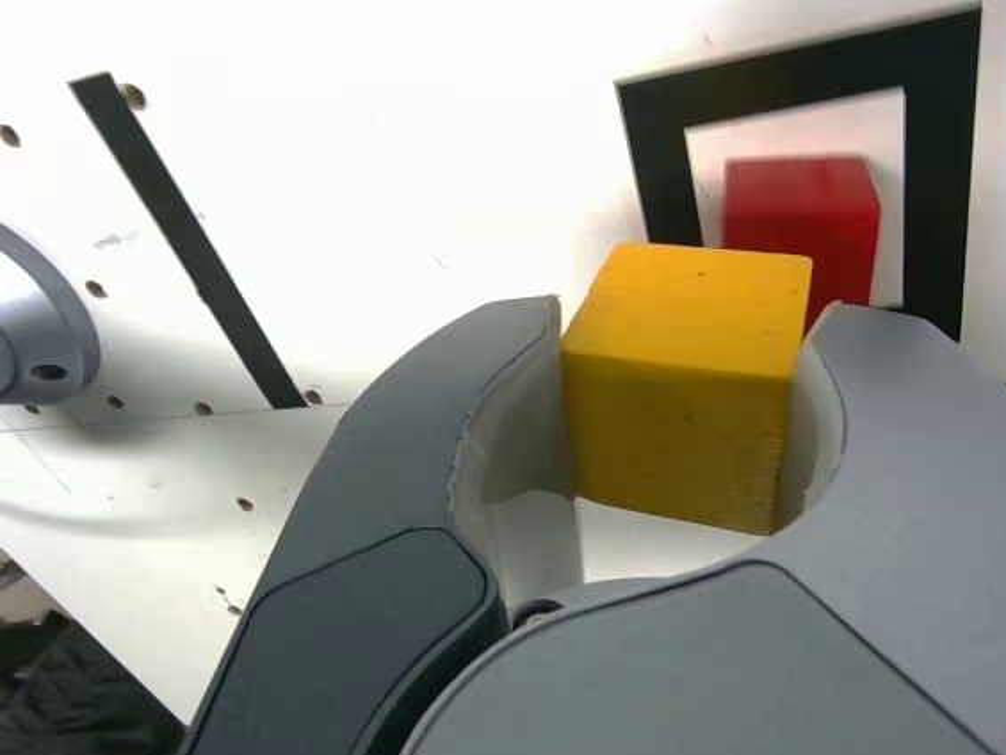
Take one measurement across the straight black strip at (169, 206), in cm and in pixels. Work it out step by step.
True span ≈ 14.9 cm
Opposite edges: (89, 77), (294, 406)
Span in pixels = sqrt((294 - 89)^2 + (406 - 77)^2) = 388 px
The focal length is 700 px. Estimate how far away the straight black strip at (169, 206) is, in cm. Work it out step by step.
Depth = focal length * true span / span in pixels = 700 * 14.9 / 388 = 26.9 cm
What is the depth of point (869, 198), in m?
0.18
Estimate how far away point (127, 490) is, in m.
0.39
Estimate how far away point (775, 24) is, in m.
0.19
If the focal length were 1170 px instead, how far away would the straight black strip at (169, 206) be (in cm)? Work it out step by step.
Depth = focal length * true span / span in pixels = 1170 * 14.9 / 388 = 44.9 cm
